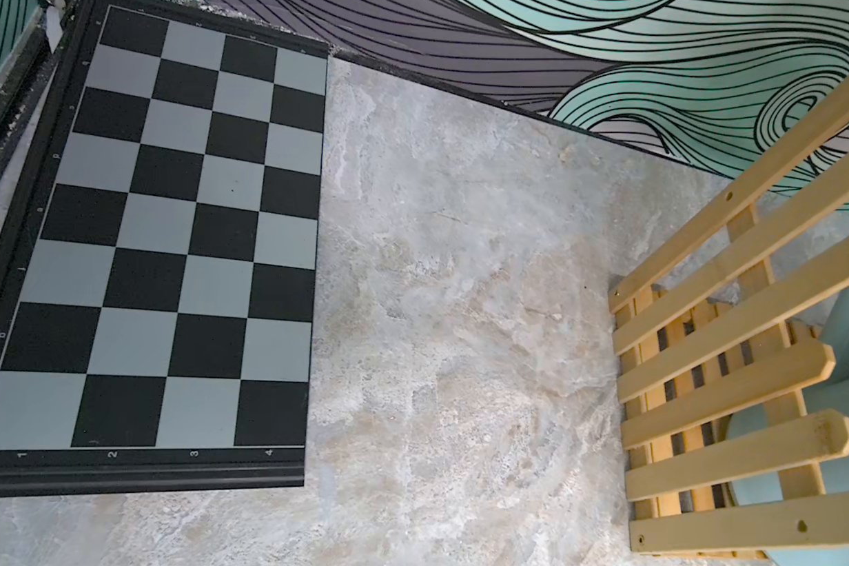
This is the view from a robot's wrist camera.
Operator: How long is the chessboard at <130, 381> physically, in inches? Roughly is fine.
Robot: 12
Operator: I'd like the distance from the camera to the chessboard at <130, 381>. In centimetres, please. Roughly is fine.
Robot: 24
